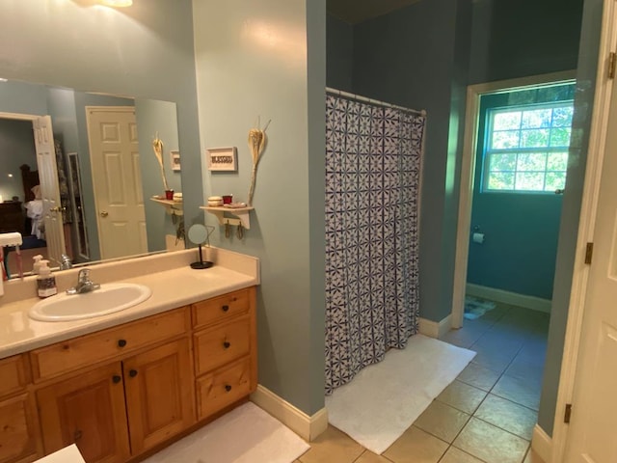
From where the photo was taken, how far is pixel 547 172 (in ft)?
11.4

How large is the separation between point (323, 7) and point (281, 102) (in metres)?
0.48

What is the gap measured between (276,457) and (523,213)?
132 inches

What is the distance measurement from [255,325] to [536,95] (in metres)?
3.50

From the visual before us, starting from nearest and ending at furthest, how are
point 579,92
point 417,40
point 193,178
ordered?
point 579,92 → point 193,178 → point 417,40

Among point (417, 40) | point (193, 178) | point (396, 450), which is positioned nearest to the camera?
point (396, 450)

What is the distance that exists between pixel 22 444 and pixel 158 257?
3.45ft

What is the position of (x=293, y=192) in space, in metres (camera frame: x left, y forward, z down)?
(0.08, 1.77, -0.20)

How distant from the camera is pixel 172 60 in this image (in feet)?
6.84

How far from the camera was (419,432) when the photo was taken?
6.39 ft

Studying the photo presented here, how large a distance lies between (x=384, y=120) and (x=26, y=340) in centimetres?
226

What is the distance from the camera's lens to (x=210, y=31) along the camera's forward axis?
205cm

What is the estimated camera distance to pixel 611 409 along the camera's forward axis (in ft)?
4.41

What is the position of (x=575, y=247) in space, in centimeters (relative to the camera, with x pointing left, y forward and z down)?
(-119, 155, 7)

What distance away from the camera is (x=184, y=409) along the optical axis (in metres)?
1.78

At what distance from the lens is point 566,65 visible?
266cm

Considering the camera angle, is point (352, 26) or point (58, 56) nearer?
point (58, 56)

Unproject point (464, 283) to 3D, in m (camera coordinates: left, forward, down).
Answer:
(-1.43, 3.19, 0.48)

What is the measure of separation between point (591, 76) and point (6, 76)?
2.57 meters

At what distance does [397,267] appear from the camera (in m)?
2.76

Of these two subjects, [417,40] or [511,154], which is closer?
[417,40]

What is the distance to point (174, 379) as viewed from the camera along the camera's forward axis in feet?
5.65
